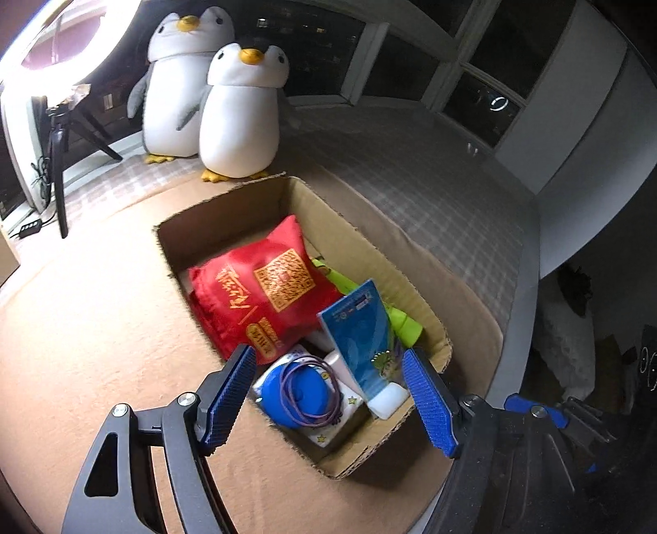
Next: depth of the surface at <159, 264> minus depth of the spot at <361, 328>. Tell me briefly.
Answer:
by 45 millimetres
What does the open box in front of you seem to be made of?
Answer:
Cardboard
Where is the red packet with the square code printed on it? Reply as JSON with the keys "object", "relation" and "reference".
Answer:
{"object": "red packet", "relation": "in", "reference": "open box"}
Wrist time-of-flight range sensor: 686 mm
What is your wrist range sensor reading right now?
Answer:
686 mm
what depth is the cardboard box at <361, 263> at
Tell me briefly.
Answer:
Depth: 258 millimetres.
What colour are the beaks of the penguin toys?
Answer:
The penguins' beaks are yellow-orange.
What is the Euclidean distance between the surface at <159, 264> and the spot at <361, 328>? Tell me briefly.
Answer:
Roughly 230 millimetres in a straight line.
